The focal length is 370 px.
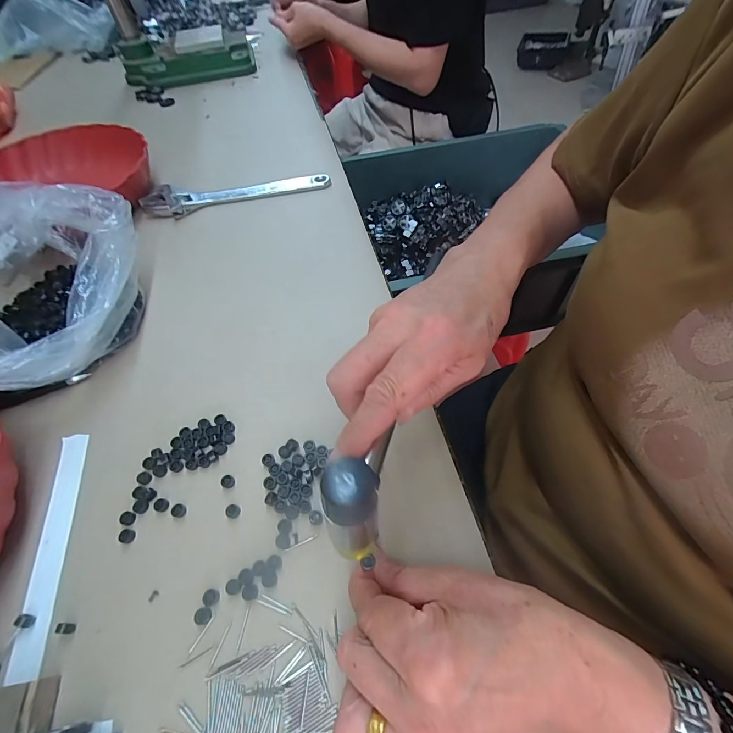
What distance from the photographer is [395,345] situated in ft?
0.626

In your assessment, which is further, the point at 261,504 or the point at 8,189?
the point at 8,189

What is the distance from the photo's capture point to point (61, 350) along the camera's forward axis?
28.4 centimetres

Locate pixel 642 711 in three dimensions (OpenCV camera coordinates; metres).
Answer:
(0.118, 0.148, 0.157)

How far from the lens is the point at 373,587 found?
0.648 feet

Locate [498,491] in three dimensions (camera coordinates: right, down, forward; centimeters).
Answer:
(10.9, 10.3, 30.1)

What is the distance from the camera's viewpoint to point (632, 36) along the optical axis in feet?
6.212

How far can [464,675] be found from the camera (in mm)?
149

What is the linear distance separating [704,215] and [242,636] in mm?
332

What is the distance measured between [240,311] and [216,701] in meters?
0.451

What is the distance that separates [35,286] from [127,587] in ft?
1.094

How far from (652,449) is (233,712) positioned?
26.2 cm

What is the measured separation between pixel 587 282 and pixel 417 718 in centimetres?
24.6

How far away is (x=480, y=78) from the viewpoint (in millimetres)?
806

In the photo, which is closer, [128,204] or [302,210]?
[128,204]

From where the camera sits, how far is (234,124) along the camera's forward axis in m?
0.635

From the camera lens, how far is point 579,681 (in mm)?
162

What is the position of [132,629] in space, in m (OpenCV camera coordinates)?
(-0.143, 0.161, 0.224)

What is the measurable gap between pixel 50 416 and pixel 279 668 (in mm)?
275

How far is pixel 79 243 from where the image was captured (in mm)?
382

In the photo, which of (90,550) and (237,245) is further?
(237,245)

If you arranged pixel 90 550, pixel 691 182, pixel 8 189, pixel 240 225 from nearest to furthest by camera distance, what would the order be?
1. pixel 691 182
2. pixel 90 550
3. pixel 8 189
4. pixel 240 225

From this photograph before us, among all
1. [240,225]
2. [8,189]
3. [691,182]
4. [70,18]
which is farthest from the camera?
[70,18]
